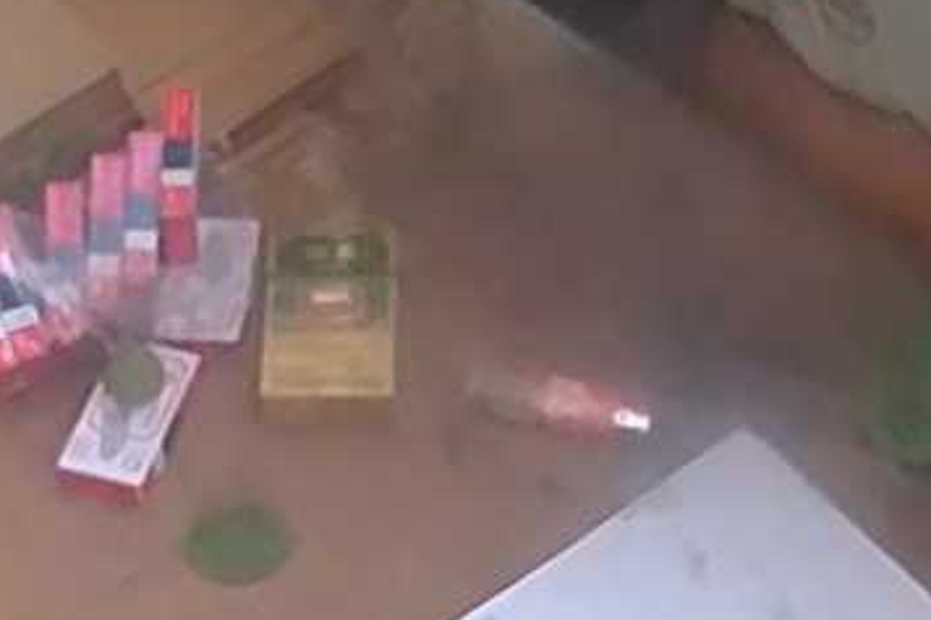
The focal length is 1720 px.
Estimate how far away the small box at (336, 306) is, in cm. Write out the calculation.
Endpoints: (331, 231), (331, 406)
True span ≈ 7.6 cm
Span in pixels = 406 − 231 = 175 px
Distance from the camera = focal length × true span / span in pixels = 1720 × 7.6 / 175 = 74.7 cm
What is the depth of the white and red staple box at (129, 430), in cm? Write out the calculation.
Endpoints: (153, 345), (99, 493)
True span ≈ 6.6 cm
Span in pixels = √((153 − 99)² + (493 − 345)²) = 158 px
Distance from the camera = focal length × true span / span in pixels = 1720 × 6.6 / 158 = 71.8 cm
